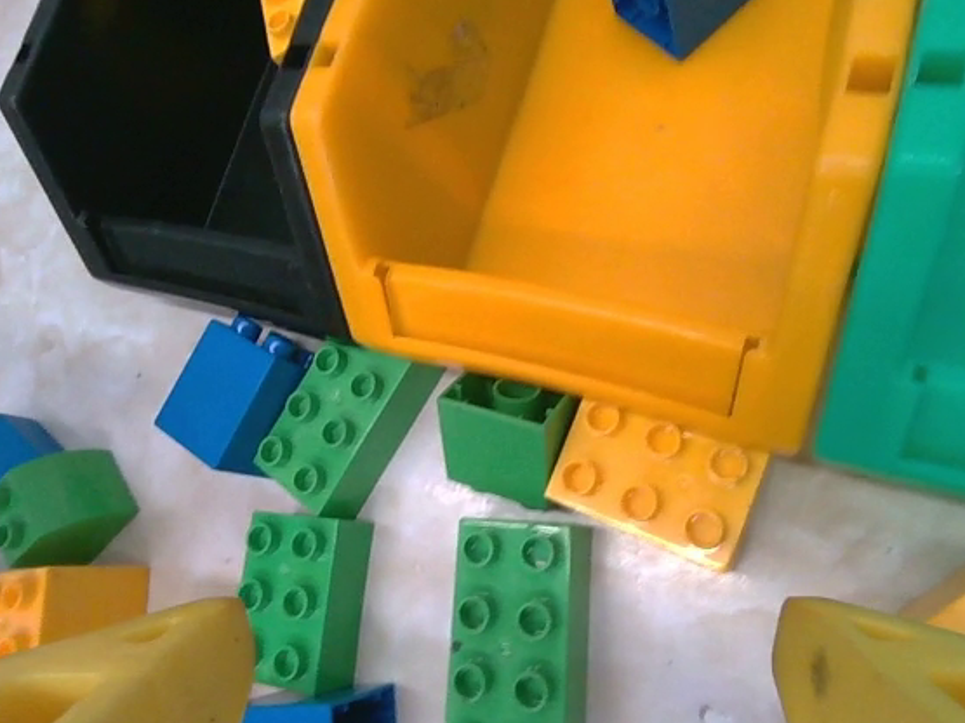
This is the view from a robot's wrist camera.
**Question:** Looking at the photo, should the gripper move up or down to increase its distance from the green brick seen at column 515, row 718?
**Answer:** up

**Question:** Which side of the image would the yellow-orange brick seen at column 19, row 609 move toward on its way to the green brick seen at column 515, row 718, the left or the right?
**Answer:** right

**Question:** Starting at the green brick seen at column 515, row 718 in the picture, would you move down or up to reach the yellow-orange brick seen at column 19, row 609?
**Answer:** up

